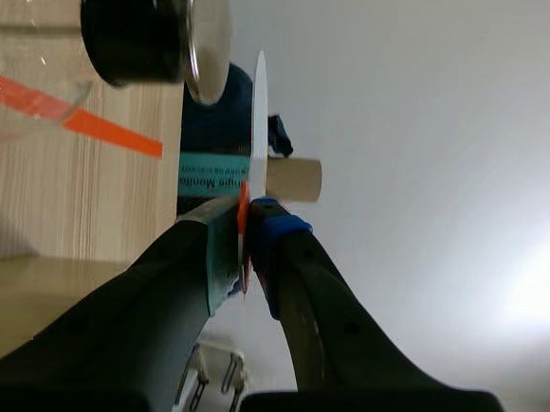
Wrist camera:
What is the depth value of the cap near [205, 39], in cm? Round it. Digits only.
12

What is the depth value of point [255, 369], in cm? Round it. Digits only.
232

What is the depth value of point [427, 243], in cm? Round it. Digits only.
134

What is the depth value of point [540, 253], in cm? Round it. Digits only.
130

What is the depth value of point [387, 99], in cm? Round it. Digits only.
101

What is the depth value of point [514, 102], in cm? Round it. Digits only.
96

